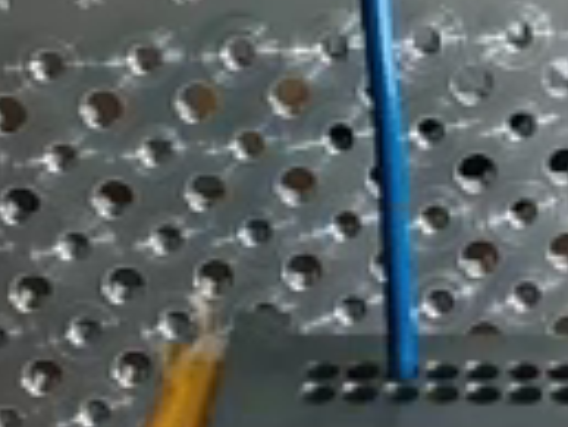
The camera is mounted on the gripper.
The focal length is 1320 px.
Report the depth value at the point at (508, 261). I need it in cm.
Approx. 29.7 centimetres.
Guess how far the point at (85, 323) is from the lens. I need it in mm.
Approx. 305 millimetres.
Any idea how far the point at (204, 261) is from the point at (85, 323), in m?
Approx. 0.031 metres.
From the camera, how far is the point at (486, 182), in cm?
Approx. 29.4 centimetres.
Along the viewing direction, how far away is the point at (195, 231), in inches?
Approx. 11.7 inches.
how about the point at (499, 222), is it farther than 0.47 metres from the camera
No.
